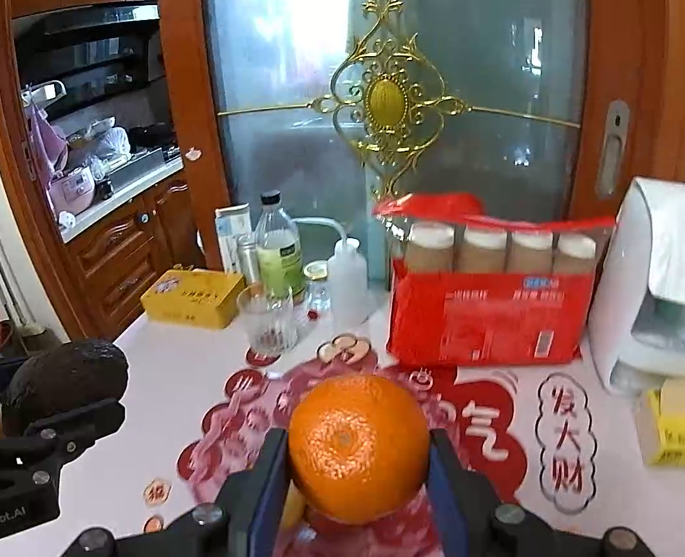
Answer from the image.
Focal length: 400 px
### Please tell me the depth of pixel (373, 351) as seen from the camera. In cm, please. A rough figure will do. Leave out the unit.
57

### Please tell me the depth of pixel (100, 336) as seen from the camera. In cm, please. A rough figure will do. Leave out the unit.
129

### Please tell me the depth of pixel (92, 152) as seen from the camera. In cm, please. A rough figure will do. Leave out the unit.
136

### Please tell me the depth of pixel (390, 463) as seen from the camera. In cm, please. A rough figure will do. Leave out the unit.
10

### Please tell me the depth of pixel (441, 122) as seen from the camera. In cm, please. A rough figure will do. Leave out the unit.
55

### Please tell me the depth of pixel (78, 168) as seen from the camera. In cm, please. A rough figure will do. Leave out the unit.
124

